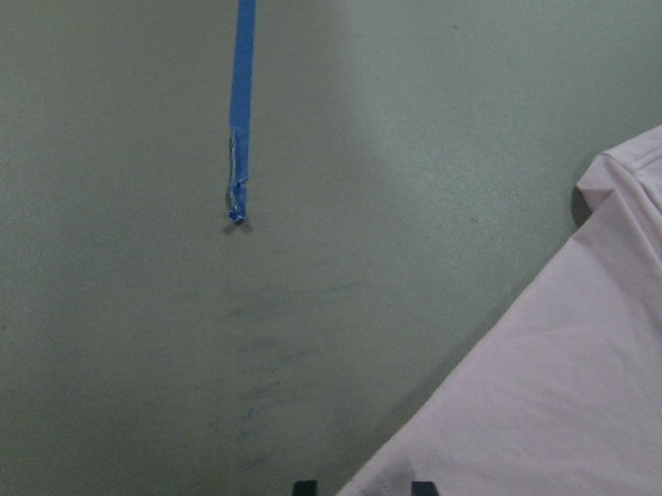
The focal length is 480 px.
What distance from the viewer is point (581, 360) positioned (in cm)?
18.7

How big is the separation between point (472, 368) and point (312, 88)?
157mm

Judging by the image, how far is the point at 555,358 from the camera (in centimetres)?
18.6

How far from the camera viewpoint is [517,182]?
0.228 metres

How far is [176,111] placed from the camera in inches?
9.14

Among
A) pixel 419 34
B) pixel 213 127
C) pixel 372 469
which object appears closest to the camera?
pixel 372 469

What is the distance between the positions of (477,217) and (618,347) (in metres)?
0.077

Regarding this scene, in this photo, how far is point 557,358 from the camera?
0.612 ft

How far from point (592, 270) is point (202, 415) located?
16.9 centimetres

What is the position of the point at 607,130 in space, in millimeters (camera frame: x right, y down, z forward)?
(144, -63, 250)

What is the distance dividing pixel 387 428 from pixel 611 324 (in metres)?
0.103

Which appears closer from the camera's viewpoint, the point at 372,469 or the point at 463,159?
the point at 372,469

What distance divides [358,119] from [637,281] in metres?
0.146

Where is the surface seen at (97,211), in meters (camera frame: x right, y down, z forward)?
(-0.098, -0.017, 0.202)

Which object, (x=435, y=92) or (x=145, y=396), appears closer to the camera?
(x=145, y=396)

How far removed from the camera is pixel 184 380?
17.1 cm

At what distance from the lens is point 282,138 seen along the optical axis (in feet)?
0.752

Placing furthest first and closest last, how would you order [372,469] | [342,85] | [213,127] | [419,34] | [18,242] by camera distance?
1. [419,34]
2. [342,85]
3. [213,127]
4. [18,242]
5. [372,469]

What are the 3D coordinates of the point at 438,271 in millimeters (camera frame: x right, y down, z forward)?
(45, 9, 201)

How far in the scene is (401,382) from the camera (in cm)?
17.7

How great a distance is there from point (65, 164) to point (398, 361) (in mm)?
166

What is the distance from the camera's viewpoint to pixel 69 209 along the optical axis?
0.202 m

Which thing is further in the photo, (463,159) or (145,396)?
(463,159)
